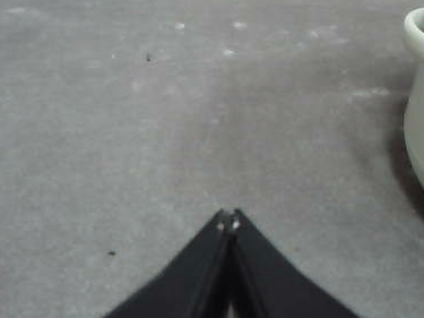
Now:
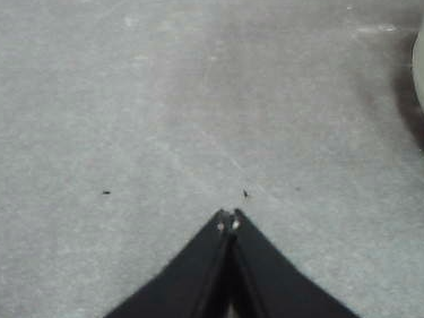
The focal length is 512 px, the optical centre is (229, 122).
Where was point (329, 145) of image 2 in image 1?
[327, 206]
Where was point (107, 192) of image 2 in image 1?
[113, 253]
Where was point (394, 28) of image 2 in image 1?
[387, 92]
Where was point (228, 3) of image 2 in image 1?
[230, 69]
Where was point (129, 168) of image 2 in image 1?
[134, 228]
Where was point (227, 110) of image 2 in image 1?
[229, 171]
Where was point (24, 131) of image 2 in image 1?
[34, 193]
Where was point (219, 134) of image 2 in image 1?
[221, 195]
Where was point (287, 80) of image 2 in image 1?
[286, 143]
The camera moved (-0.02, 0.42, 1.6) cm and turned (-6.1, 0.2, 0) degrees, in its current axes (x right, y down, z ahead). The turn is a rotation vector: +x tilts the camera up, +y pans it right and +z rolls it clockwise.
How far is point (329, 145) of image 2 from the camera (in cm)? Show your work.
In image 1: (327, 206)
Lens distortion: small
Corrected for the turn = (327, 206) rotated by (6.1, -0.2, 0) degrees = (324, 151)
Shift in y = 151 − 145 = 6 px, too small to triangulate
Estimated depth ≈ 29.7 cm
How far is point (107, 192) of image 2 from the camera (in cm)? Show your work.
In image 1: (113, 253)
Lens distortion: small
Corrected for the turn = (113, 253) rotated by (6.1, -0.2, 0) degrees = (114, 196)
Shift in x = 114 − 107 = 7 px, too small to triangulate
Estimated depth ≈ 26.7 cm
